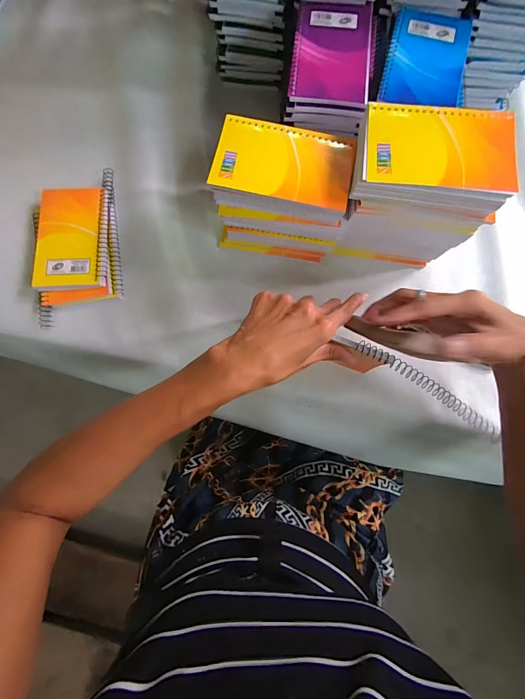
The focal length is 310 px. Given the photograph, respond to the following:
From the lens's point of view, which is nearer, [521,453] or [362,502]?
[521,453]

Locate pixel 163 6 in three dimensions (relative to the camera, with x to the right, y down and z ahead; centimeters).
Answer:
(-15.4, -53.9, 46.2)

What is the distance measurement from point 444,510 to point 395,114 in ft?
4.54

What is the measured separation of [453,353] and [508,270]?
0.895ft

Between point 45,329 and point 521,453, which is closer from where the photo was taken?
point 521,453

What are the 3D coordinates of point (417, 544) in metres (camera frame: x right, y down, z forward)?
(0.599, 0.750, 1.207)

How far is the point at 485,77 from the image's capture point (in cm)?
39.8

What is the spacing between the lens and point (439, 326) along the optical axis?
12.18 inches

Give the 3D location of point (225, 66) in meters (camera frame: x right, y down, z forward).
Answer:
(-0.052, -0.404, 0.423)

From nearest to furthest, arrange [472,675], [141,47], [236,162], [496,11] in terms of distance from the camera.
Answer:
1. [236,162]
2. [496,11]
3. [141,47]
4. [472,675]

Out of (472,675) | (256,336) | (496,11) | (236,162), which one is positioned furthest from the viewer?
(472,675)

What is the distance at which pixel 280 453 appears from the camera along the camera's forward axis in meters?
0.50

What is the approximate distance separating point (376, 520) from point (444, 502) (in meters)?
0.98

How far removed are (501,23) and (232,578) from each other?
685 millimetres

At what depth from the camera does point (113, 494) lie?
1.18 m

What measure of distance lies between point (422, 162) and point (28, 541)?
0.43 m

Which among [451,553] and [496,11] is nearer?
[496,11]

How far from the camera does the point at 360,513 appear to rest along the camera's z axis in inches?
17.48

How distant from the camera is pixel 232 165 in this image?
28.4 centimetres

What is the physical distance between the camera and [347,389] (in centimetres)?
37.0

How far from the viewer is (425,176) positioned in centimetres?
26.1

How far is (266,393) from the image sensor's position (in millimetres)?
373

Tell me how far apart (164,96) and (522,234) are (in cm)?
54.4
